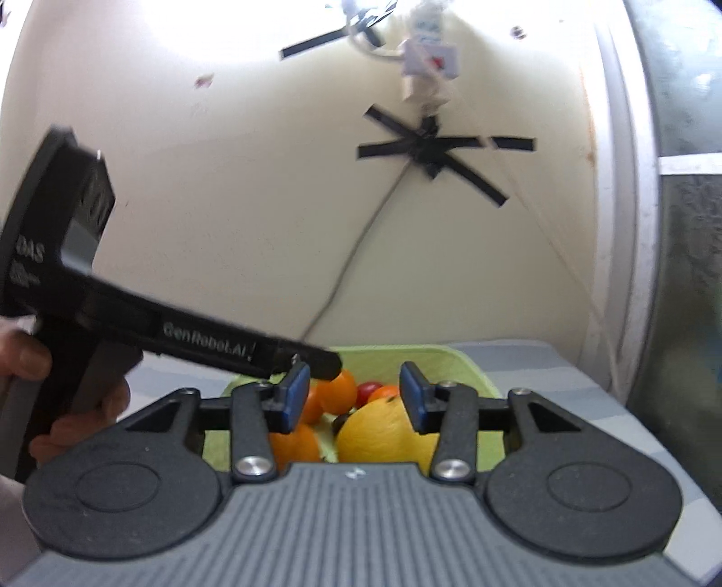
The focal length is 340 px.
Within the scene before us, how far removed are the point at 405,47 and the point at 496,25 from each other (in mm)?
220

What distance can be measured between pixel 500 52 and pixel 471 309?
38.6 centimetres

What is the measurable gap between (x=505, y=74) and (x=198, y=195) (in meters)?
0.469

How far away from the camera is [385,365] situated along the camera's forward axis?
0.265 metres

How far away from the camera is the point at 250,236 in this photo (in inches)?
16.41

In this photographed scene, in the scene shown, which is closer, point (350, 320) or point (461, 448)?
point (461, 448)

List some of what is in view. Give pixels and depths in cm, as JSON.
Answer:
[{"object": "wall", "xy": [252, 180], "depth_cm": 40.5}, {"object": "tape cross", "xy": [435, 151], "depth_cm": 38.3}]

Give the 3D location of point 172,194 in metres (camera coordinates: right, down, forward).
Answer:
(-0.263, -0.139, 0.410)

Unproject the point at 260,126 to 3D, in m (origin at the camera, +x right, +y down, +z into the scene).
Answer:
(-0.128, -0.220, 0.391)

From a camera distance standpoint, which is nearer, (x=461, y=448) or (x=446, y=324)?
(x=461, y=448)

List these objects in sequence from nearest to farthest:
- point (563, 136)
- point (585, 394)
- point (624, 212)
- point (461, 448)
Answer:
point (461, 448)
point (585, 394)
point (624, 212)
point (563, 136)

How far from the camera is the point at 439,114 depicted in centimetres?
38.7

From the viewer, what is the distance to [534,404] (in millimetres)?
78

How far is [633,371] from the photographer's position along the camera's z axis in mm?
335

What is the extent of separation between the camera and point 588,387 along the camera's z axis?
0.255 metres

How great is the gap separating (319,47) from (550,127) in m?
0.345

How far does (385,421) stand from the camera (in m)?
0.153

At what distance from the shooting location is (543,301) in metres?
0.419
